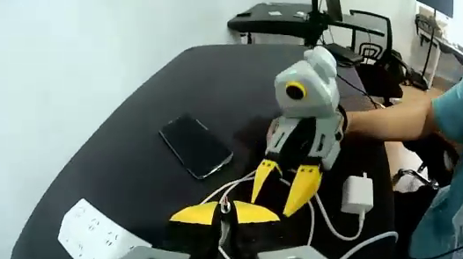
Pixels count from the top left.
Q1. Point to a round matte black desk, then give the depth in centimeters.
A1. column 140, row 146, 36 cm

Q2. What depth would a depth sensor at the camera report for the small white boxy charger? Round it. Tell me briefly.
A2. Around 18 cm.

Q3. Does the flat glossy black rectangular phone stretch wider than 20 cm? Write 1 for yes and 0 for no.
A3. 0

